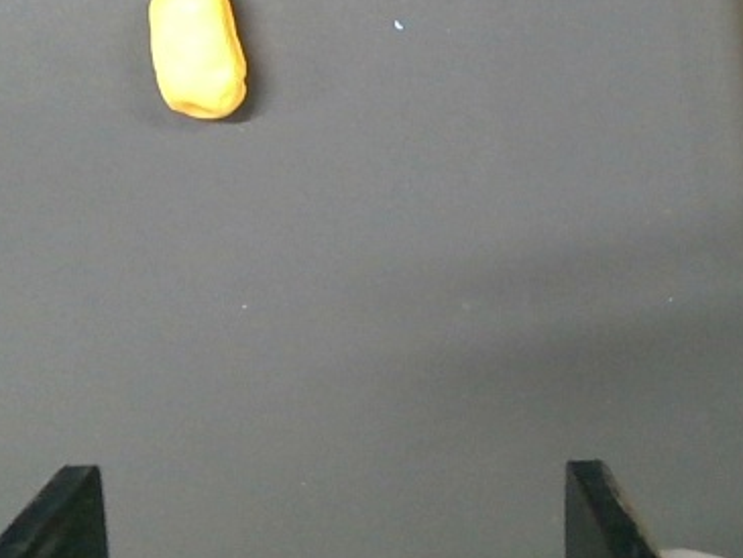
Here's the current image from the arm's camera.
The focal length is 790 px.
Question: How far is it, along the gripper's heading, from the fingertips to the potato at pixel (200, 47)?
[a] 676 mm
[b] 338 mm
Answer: [b] 338 mm

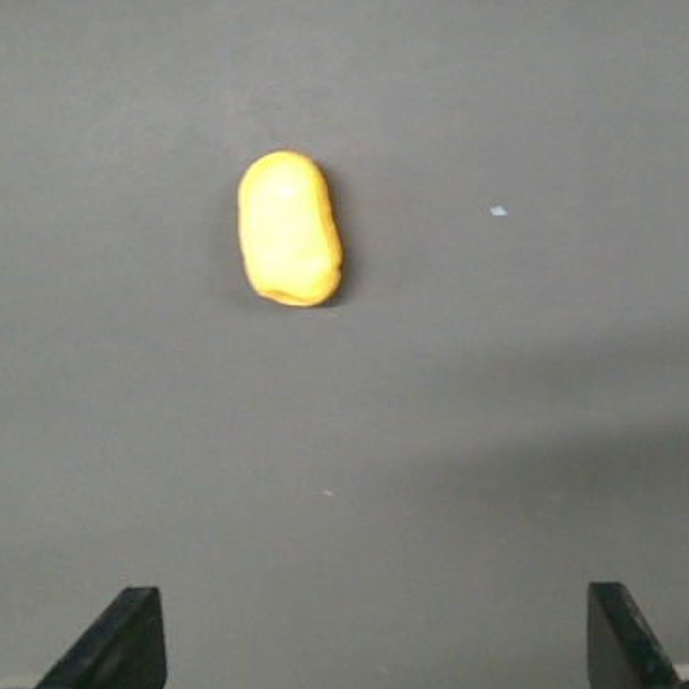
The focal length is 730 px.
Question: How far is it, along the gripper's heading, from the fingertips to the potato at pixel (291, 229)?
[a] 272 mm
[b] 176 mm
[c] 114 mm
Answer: [a] 272 mm

